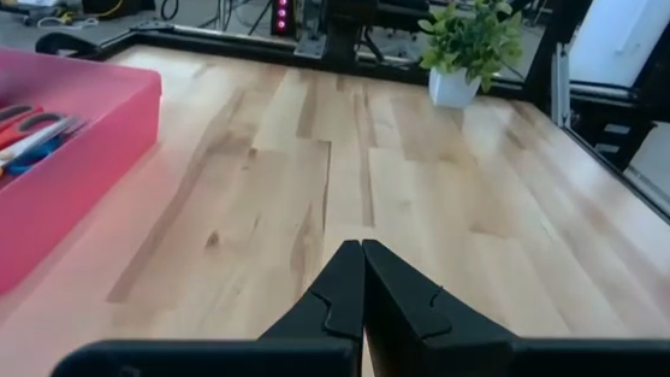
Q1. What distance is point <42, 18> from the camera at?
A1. 365.2 centimeters

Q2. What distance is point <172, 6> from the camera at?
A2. 480.7 centimeters

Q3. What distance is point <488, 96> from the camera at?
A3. 71.2 centimeters

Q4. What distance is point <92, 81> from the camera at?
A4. 39.3 centimeters

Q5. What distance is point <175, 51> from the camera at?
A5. 67.5 centimeters

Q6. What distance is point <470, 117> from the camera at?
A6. 60.5 centimeters

